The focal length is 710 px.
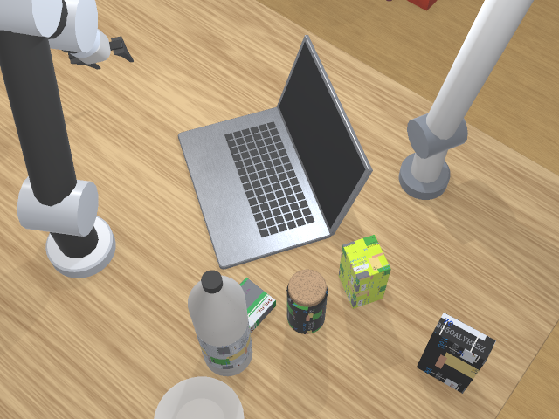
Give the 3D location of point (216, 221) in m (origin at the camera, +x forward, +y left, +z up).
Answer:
(1.412, 0.125, -0.023)

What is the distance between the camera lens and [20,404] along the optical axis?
1.245 metres

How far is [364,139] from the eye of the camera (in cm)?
152.4

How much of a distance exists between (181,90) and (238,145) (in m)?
0.209

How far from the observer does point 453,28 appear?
2.634 meters

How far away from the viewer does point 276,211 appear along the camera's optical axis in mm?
1420

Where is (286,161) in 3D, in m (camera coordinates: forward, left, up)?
(1.481, -0.016, 0.099)

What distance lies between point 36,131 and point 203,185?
421 millimetres

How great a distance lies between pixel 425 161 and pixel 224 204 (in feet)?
1.334

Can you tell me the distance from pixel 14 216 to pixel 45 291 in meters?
0.188

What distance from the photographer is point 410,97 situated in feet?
5.188

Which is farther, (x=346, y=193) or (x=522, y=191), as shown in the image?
(x=522, y=191)

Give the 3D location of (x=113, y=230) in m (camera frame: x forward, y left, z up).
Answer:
(1.419, 0.328, -0.041)

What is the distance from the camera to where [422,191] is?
141.6 cm

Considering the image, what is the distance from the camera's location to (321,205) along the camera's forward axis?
4.627ft

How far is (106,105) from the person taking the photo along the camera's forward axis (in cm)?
158.1

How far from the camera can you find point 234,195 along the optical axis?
4.729ft

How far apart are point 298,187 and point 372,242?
0.843 feet

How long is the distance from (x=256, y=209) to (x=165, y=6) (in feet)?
2.057
